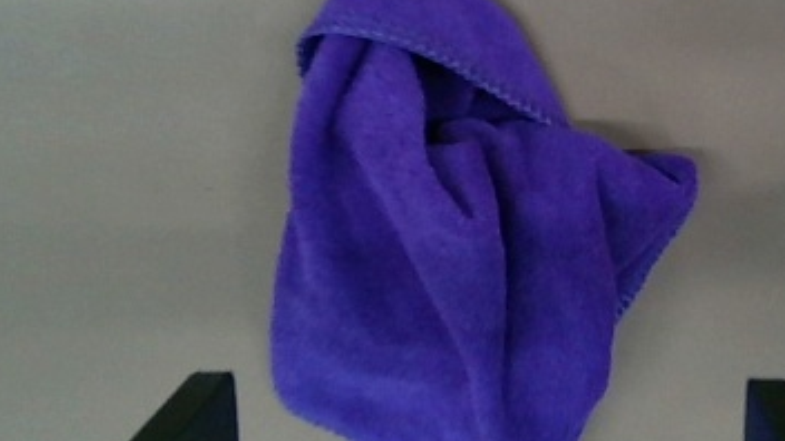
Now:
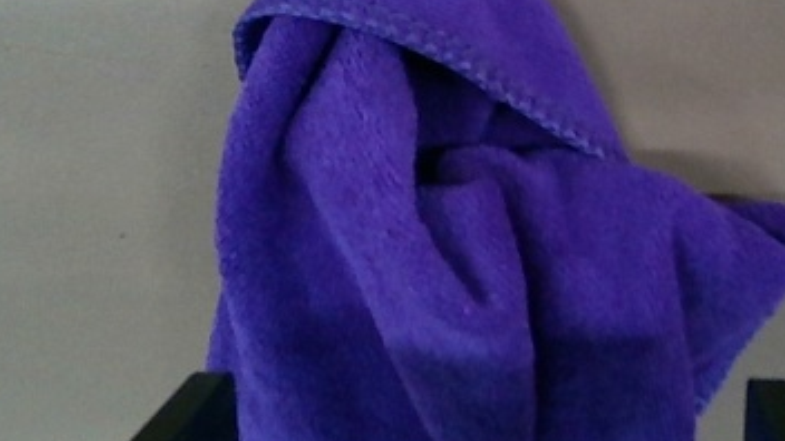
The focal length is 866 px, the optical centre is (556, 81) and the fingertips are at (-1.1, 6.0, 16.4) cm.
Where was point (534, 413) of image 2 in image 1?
[505, 291]
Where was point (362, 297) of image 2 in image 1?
[389, 221]
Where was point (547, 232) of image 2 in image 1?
[512, 175]
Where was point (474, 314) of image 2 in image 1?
[465, 224]
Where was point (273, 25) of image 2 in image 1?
[326, 40]
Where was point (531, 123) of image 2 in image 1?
[501, 102]
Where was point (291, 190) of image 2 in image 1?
[338, 151]
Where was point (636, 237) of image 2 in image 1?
[572, 176]
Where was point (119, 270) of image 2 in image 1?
[207, 214]
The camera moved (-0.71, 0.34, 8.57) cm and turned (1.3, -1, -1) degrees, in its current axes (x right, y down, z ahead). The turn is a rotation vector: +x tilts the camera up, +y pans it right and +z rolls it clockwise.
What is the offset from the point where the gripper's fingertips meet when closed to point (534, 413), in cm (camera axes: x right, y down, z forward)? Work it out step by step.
In image 1: (505, 291)
Lens distortion: small
With the camera's turn undone = (505, 291) rotated by (-1.3, 1, 1) degrees = (516, 311)
Shift in y = 311 - 413 = -102 px
Pixels from centre = 311 - 81 = 230 px
Depth = (focal length * move down - pixels from centre * move ahead) / shift = (866 * 0.34 - 230 * 8.57) / (-102) = (294.44 - 1971.1) / (-102) = -1676.66 / (-102) = 16.4 cm
Right of the camera = (x - centre x) * depth / focal length = (534 - 556) * 16.4 / 866 = -0.4 cm
Down from the camera = (y - centre y) * depth / focal length = (413 - 81) * 16.4 / 866 = 6.3 cm
From the fingertips = (right, down, depth) - fingertips = (-0.4, 6.3, 16.4) - (-1.1, 6.0, 16.4) = (0.7, 0.3, 0.0) cm
Between the fingers? yes
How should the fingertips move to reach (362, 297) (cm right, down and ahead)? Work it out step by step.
In image 1: (389, 221)
Lens distortion: small
With the camera's turn undone = (389, 221) rotated by (-1.3, 1, 1) degrees = (401, 238)
Shift in y = 238 - 297 = -59 px
Pixels from centre = 238 - 81 = 157 px
Depth = (focal length * move down - pixels from centre * move ahead) / shift = (866 * 0.34 - 157 * 8.57) / (-59) = (294.44 - 1345.49) / (-59) = -1051.05 / (-59) = 17.8 cm
Right of the camera = (x - centre x) * depth / focal length = (362 - 556) * 17.8 / 866 = -4.0 cm
Down from the camera = (y - centre y) * depth / focal length = (297 - 81) * 17.8 / 866 = 4.4 cm
From the fingertips = (right, down, depth) - fingertips = (-4.0, 4.4, 17.8) - (-1.1, 6.0, 16.4) = (-2.9, -1.6, 1.4) cm
Between the fingers? no
